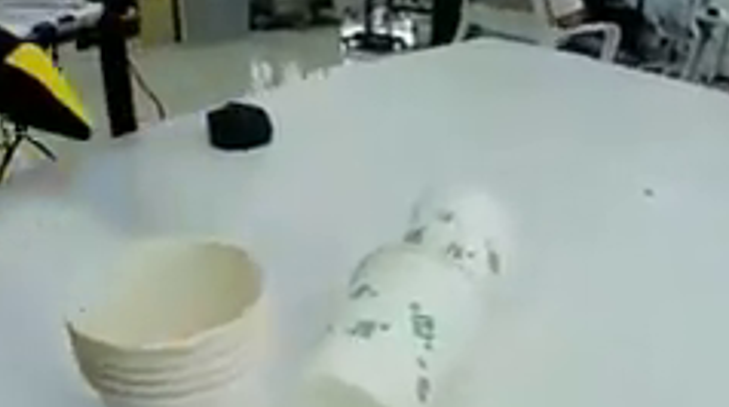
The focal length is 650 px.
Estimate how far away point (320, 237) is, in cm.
47.9
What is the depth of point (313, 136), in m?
0.68
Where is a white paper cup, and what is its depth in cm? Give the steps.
Location: (411, 307)
Endpoints: (331, 326), (443, 383)
Size in the image = sqrt((443 - 331)^2 + (383 - 326)^2) = 126 px
Actual size ≈ 5.6 cm
Distance from the camera = focal length * actual size / size in the image = 650 * 5.6 / 126 = 28.9 cm
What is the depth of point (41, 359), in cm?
34.7
